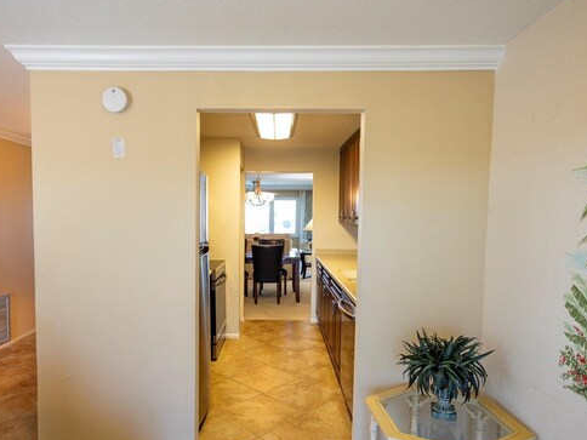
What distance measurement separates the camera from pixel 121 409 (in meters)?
1.78

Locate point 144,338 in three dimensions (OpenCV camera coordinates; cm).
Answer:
(-84, 67, 178)

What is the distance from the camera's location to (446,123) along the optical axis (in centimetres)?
186

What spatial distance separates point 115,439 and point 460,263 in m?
2.19

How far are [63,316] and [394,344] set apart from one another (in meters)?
1.87

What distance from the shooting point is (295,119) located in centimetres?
307

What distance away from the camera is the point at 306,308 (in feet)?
17.0

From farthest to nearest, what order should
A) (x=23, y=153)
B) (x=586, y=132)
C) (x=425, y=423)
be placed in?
(x=23, y=153)
(x=425, y=423)
(x=586, y=132)

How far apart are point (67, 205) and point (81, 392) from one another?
1060mm

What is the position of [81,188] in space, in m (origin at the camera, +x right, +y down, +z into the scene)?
(-1.16, -0.17, 1.76)

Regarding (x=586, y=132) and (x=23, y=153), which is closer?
(x=586, y=132)

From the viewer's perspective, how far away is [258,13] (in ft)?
4.79

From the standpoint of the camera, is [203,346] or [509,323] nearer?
[509,323]

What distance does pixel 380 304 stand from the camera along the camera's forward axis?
186 centimetres

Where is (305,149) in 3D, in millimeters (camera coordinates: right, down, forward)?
(138, -936, 4578)

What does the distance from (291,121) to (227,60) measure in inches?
53.8

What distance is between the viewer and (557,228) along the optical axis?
4.60ft

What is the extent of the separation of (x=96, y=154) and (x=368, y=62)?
5.03 ft

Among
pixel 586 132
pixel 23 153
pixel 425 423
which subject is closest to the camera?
pixel 586 132

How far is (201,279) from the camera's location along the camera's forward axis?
2082 mm

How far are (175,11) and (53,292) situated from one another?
156 cm

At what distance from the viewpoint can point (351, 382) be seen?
2.28 m

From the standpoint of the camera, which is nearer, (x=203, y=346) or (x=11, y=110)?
(x=203, y=346)
